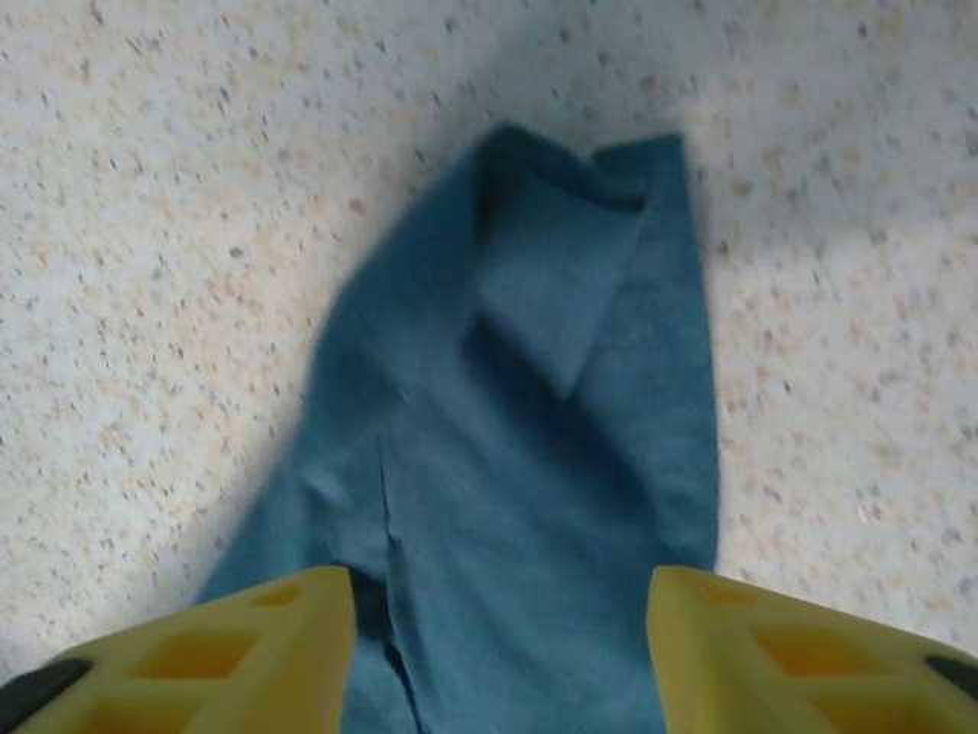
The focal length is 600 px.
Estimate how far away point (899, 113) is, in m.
0.117
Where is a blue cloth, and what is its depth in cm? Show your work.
Pixel: (500, 457)
Endpoints: (298, 431), (714, 431)
Span in the image = 714 − 298 = 416 px
Physical span ≈ 11.1 cm
Distance from the camera = focal length × physical span ÷ span in the image = 600 × 11.1 ÷ 416 = 16.0 cm
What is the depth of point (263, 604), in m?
0.077
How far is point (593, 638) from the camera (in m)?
0.158
